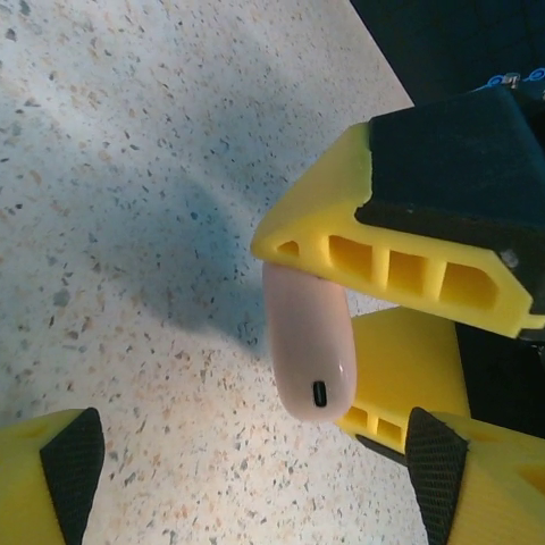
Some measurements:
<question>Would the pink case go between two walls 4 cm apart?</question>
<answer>Yes.</answer>
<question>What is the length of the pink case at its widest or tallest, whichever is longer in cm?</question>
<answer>3.6 cm.</answer>
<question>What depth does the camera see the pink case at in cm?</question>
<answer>10.1 cm.</answer>
